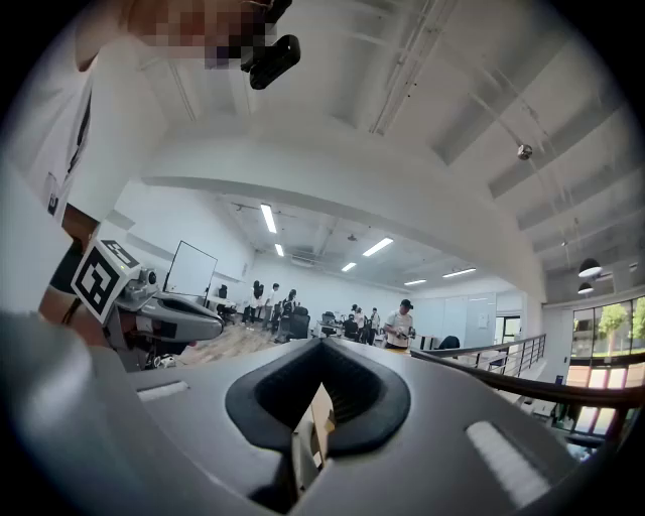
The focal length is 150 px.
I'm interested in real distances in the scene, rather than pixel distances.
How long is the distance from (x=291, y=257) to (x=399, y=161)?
4.735 metres

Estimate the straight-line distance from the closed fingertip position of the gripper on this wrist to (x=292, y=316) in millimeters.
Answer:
3316

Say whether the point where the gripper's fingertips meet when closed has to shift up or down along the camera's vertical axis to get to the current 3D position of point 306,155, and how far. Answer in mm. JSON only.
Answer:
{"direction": "up", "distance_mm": 1120}

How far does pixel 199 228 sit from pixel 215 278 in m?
1.747

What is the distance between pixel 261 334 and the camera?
431.4 cm

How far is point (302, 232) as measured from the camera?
4.768 metres

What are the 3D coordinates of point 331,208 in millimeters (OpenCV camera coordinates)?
(89, -498, 1380)

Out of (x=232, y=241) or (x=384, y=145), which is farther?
(x=232, y=241)

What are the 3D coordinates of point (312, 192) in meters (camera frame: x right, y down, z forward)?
(-0.075, -0.602, 1.273)

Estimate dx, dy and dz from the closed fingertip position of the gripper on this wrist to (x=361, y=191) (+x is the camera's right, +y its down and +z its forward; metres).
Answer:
(0.385, -0.713, 1.246)

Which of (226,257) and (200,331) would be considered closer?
(200,331)

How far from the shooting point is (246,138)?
1.317 m

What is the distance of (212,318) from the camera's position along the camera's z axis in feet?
0.561

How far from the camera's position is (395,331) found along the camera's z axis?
2.318 meters

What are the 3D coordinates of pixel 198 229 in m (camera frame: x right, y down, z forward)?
(-2.821, -0.734, 2.893)

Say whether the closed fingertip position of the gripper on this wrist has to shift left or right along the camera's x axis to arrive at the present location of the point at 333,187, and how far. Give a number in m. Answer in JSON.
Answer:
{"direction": "right", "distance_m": 0.113}

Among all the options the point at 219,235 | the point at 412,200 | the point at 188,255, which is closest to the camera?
the point at 412,200

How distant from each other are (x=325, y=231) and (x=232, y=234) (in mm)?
2944

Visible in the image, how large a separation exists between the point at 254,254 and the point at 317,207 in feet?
16.507

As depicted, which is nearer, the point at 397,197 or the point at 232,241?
the point at 397,197

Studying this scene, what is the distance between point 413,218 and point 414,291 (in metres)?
5.727

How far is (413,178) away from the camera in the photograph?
151.6 cm

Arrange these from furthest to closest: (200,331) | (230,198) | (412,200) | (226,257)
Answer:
(226,257) > (230,198) > (412,200) > (200,331)

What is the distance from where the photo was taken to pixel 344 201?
4.272 feet

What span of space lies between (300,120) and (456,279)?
618.1cm

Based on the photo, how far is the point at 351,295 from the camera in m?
5.653

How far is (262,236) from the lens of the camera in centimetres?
536.2
